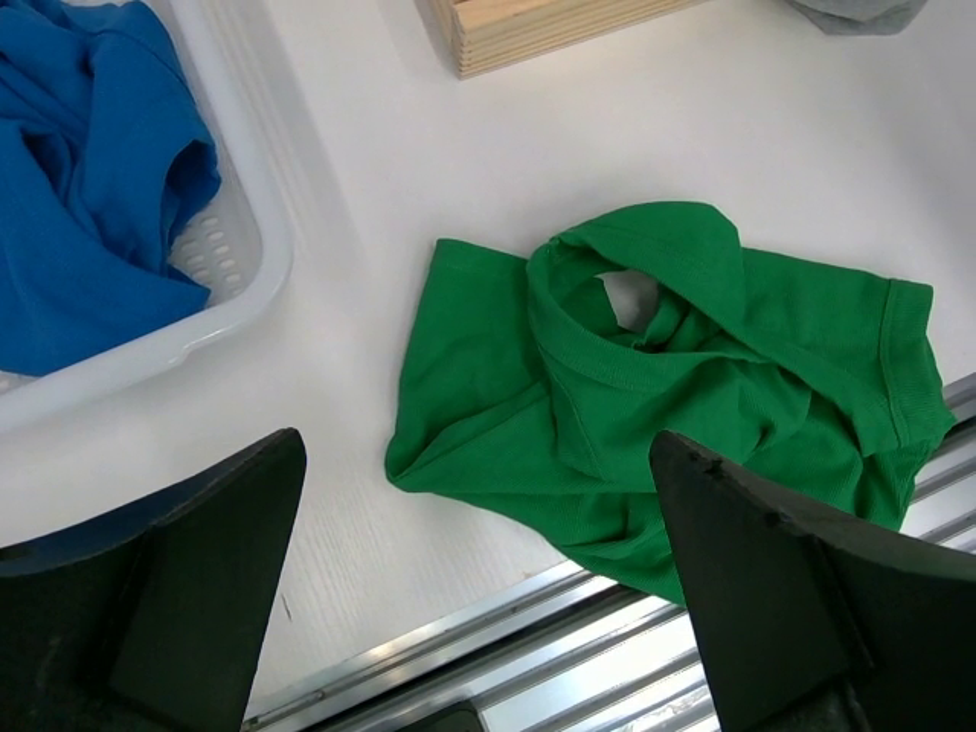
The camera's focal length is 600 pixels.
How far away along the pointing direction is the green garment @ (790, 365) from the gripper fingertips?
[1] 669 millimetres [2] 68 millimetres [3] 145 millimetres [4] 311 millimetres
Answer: [3] 145 millimetres
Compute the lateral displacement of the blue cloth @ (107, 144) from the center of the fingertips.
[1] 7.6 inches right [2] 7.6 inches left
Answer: [2] 7.6 inches left
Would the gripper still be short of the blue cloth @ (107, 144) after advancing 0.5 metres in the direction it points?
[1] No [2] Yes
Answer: [1] No
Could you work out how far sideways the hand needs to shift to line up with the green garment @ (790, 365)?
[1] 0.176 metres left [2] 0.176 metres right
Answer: [2] 0.176 metres right
